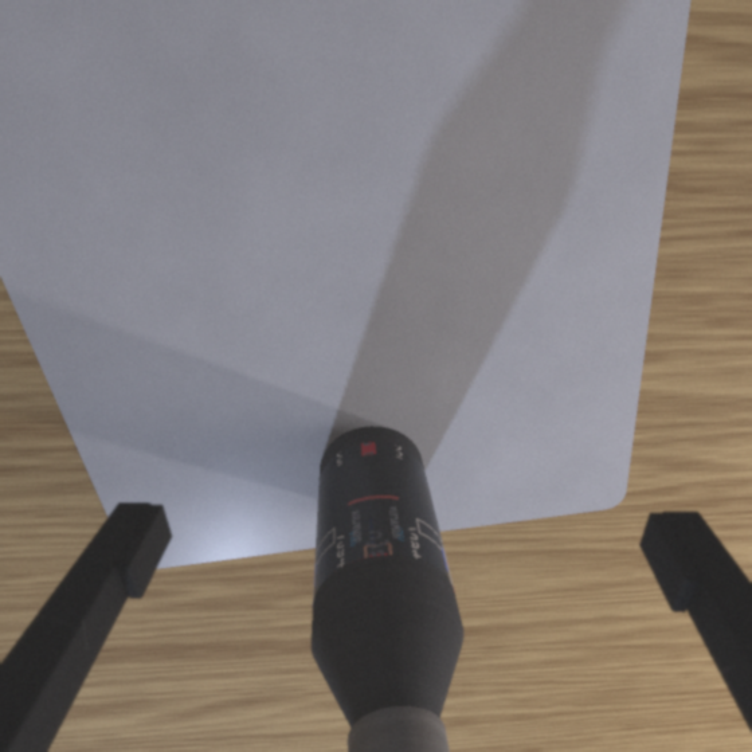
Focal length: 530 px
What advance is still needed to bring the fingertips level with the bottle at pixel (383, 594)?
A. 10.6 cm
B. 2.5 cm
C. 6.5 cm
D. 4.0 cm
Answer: D
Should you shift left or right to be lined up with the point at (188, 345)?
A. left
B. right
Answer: A
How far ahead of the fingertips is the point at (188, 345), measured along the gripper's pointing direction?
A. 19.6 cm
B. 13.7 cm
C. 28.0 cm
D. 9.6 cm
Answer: B
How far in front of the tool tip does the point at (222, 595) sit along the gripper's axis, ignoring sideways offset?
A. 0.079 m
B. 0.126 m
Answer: B
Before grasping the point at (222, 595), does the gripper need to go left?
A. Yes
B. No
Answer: A
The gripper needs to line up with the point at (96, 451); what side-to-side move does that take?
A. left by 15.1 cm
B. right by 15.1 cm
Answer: A
